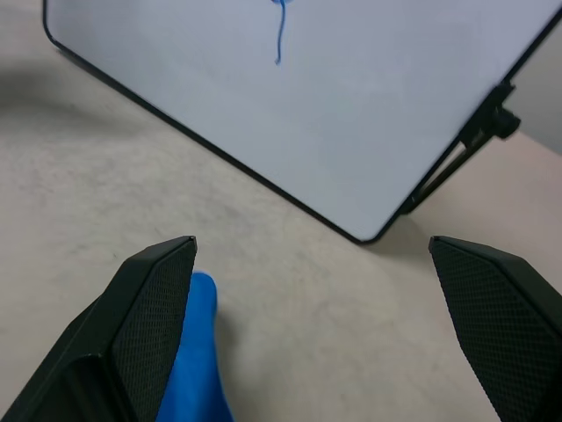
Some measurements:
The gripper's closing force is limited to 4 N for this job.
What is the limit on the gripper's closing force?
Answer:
4 N
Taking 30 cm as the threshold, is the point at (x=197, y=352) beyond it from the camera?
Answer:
no
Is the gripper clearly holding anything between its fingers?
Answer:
No, the fingers are open and nothing is clearly held between them.
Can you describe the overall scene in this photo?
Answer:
A white board with a dark edge and a short blue mark on it stands on a beige-brown surface, with a black support behind its right side. Two dark textured gripper fingers enter from the lower corners, and a smooth blue object is partly hidden behind the left one.
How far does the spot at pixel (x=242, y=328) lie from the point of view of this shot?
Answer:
about 17.9 cm
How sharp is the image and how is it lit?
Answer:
Slightly soft focus, dim diffuse light.
